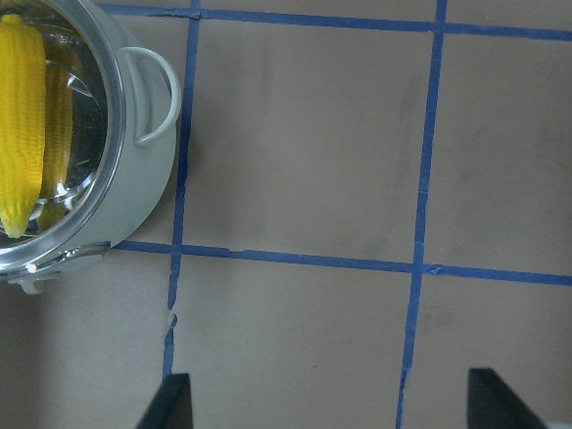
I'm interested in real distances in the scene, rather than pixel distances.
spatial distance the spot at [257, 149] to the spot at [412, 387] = 29 centimeters.
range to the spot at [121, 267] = 47 centimeters.
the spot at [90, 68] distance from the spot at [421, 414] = 46 centimeters.
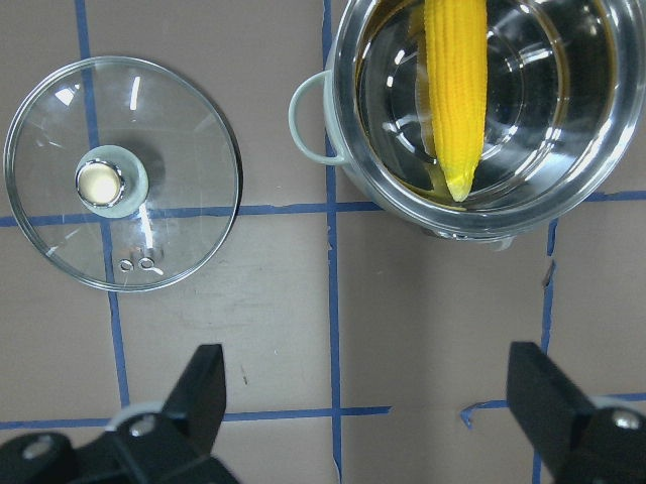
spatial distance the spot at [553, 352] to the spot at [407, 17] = 39 centimeters.
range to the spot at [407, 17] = 43 centimeters.
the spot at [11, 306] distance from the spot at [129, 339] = 13 centimeters.
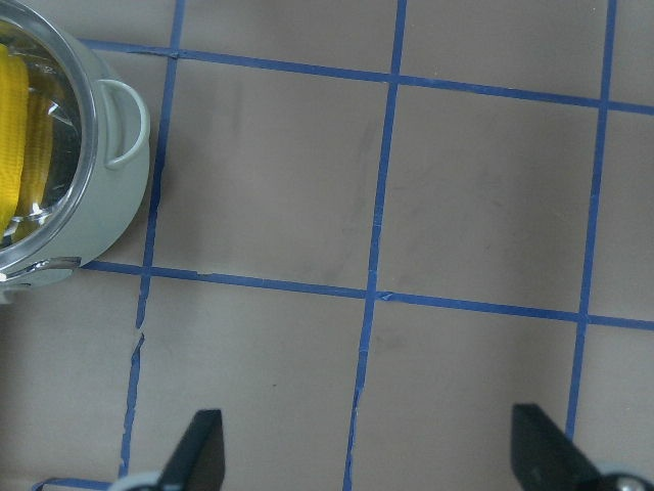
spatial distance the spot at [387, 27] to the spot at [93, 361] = 48 centimeters.
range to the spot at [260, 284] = 51 centimeters.
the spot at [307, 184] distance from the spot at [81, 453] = 38 centimeters.
